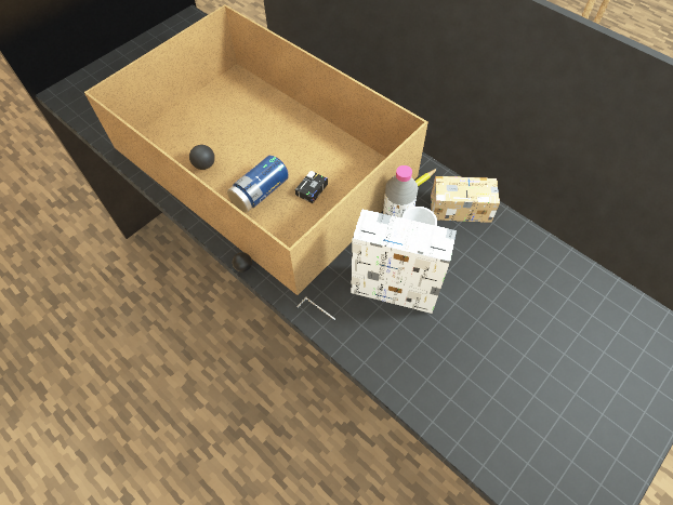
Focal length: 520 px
measured distance the bottle near (400, 193) to the box near (464, 199):
5.9 inches
the box near (464, 199) distance to camera:
41.6 inches
d(the ball near (241, 262), the point at (368, 389)):
13.7 inches
nearest to cam (the point at (371, 137)|the bottle near (400, 193)):
the bottle near (400, 193)
closest to lens, the point at (264, 224) or the point at (456, 486):
the point at (264, 224)
distance camera to the ball near (241, 262):
40.4 inches
the point at (571, 255) depth value:
41.9 inches
estimated depth of the point at (368, 389):
36.5 inches
